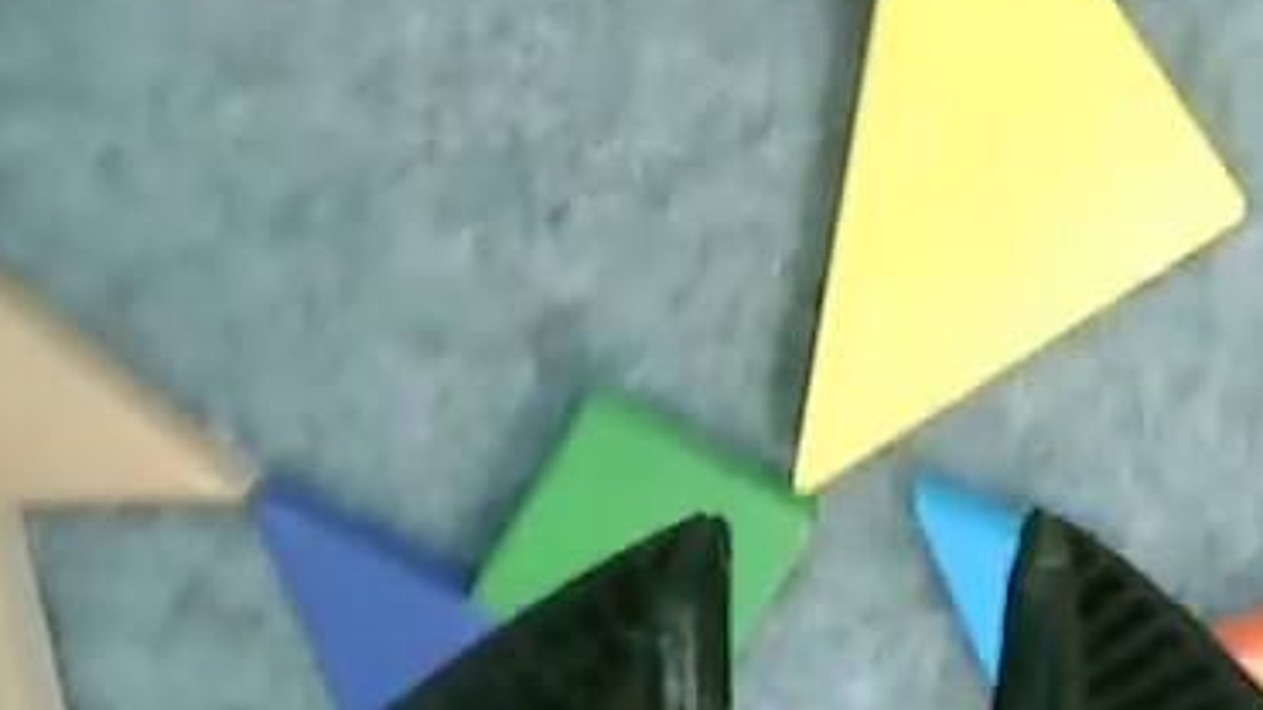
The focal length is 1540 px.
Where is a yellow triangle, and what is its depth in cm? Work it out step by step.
Position in the image: (995, 175)
Edge pixels: (855, 110), (1229, 173)
Size in the image = √((1229 - 855)² + (173 - 110)²) = 379 px
True size ≈ 4.6 cm
Distance from the camera = focal length × true size / size in the image = 1540 × 4.6 / 379 = 18.7 cm
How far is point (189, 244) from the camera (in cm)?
20.1
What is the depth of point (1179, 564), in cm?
21.7
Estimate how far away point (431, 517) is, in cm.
21.5
